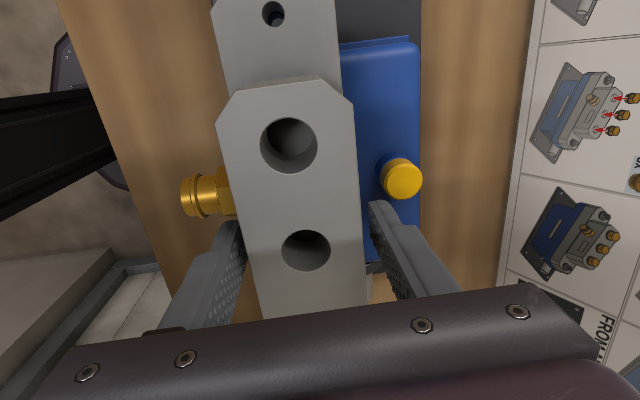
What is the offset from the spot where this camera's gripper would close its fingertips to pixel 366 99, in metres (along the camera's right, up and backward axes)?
(0.036, 0.077, -0.036)

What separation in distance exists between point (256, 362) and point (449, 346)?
0.038 metres

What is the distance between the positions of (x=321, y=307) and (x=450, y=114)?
198 millimetres

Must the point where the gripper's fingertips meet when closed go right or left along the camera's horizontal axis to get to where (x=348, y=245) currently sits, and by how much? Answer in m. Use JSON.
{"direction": "right", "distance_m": 0.019}

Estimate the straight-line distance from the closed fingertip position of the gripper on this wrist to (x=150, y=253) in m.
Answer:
1.336

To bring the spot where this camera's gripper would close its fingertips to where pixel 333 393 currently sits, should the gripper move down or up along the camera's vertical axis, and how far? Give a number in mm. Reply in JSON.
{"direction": "down", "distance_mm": 21}

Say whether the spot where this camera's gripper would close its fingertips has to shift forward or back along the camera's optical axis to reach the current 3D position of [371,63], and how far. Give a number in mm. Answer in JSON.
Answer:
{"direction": "forward", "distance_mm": 28}

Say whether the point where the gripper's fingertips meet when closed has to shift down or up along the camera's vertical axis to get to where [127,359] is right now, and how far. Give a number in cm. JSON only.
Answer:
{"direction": "down", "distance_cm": 2.1}

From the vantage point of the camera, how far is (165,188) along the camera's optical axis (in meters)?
0.272

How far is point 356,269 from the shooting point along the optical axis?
0.463 ft

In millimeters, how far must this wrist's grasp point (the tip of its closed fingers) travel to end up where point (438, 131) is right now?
166

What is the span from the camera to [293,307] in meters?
0.147

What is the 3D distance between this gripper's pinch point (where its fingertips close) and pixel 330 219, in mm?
35

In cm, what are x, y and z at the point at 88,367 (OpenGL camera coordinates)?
(-4.9, -3.6, -6.8)

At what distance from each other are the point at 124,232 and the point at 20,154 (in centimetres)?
83.8

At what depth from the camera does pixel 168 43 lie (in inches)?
9.02

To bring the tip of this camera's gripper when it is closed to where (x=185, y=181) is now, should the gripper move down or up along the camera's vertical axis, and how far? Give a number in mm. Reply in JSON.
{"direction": "up", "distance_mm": 22}

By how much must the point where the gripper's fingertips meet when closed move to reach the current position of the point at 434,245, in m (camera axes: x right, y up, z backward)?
(0.120, -0.031, -0.150)

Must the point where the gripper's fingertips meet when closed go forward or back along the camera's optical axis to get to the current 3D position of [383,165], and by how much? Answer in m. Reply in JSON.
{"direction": "forward", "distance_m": 0.040}

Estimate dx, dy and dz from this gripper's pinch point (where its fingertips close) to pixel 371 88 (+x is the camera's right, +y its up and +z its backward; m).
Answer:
(0.038, 0.083, -0.034)
